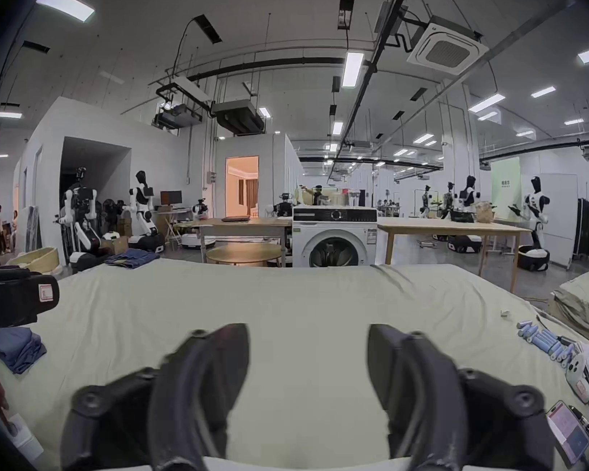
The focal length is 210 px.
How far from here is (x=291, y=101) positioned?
7.33 m

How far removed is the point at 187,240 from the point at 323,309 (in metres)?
3.85

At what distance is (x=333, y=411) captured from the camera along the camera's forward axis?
9.30 inches

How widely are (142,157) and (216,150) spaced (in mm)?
2641

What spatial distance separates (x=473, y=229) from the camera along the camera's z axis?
122.2 centimetres

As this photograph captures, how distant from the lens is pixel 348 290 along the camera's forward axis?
69.9 centimetres

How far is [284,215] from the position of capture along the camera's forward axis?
2845 mm

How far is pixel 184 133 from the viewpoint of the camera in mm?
5496

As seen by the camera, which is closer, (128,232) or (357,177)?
(128,232)

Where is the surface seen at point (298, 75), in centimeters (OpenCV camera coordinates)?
(4.9, -534.0, 552.1)

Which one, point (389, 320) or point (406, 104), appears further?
point (406, 104)

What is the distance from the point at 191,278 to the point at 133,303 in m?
0.30

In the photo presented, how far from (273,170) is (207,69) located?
12.757ft

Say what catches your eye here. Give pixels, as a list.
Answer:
- phone [569,430]

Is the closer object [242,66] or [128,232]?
[242,66]

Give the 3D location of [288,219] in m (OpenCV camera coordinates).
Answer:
(-0.052, -0.135, 1.705)

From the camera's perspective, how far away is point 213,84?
16.231 feet

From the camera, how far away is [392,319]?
0.48 meters
